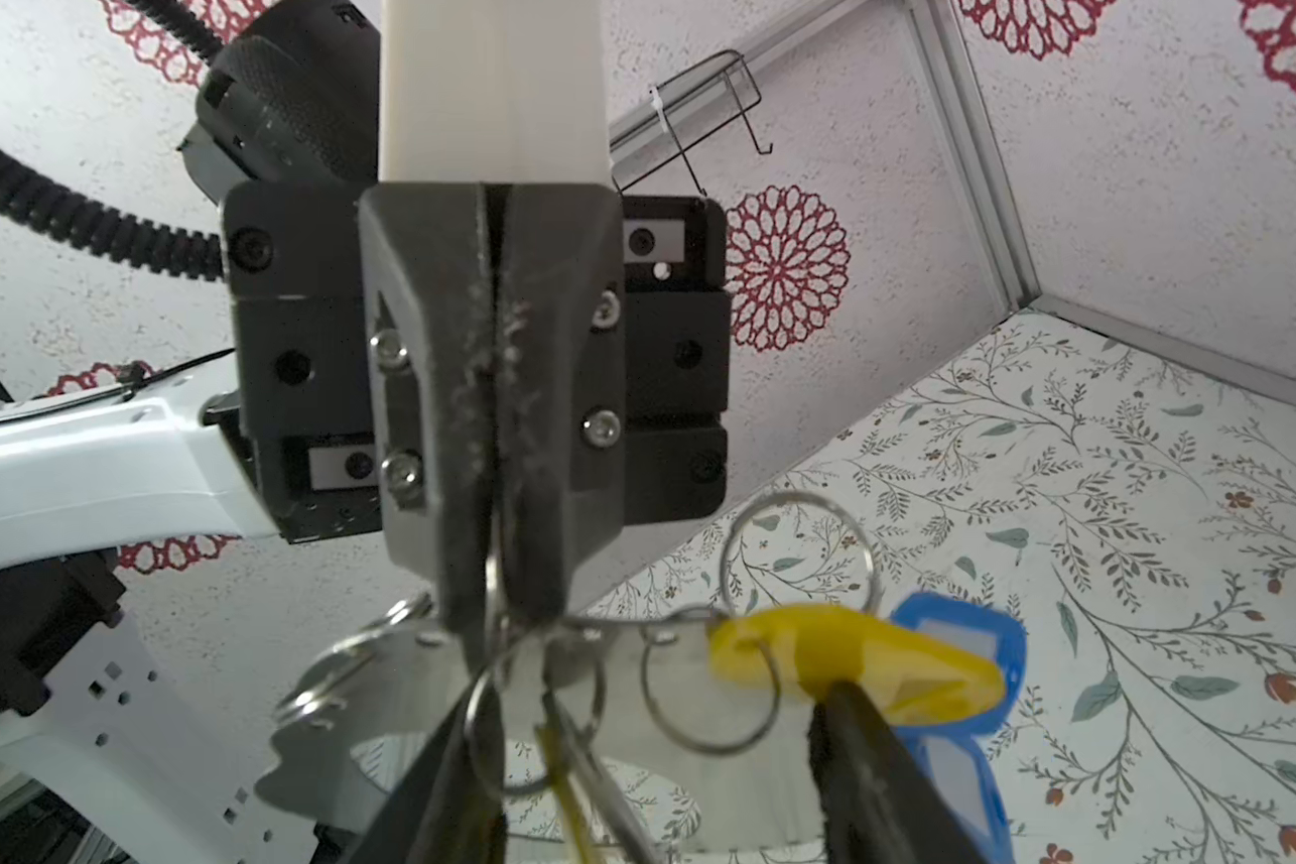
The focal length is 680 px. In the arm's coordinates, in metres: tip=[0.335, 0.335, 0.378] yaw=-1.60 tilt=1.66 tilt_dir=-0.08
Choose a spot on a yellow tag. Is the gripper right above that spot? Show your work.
Yellow tag: at (847, 659)
Spot straight below the gripper: (659, 720)
Offset right in the image ≈ 0.027 m
Offset up in the image ≈ -0.001 m
Image right, in the arm's axes = (cos(yaw), sin(yaw)) = (cos(-1.60), sin(-1.60)) = (-0.029, -1.000)
Image up, in the arm's axes = (-sin(yaw), cos(yaw)) = (1.000, -0.029)
Move = offset right · image right + offset up · image up = 0.027 · (-0.029, -1.000) + (-0.001) · (1.000, -0.029) = (-0.002, -0.027) m
New position = tip + move = (0.335, 0.335) + (-0.002, -0.027) = (0.333, 0.308) m
Distance to move = √((-0.002)² + (-0.027)²) = 0.027 m
Lined up (within 0.02 m)? 0.027 ≥ 0.02, so no
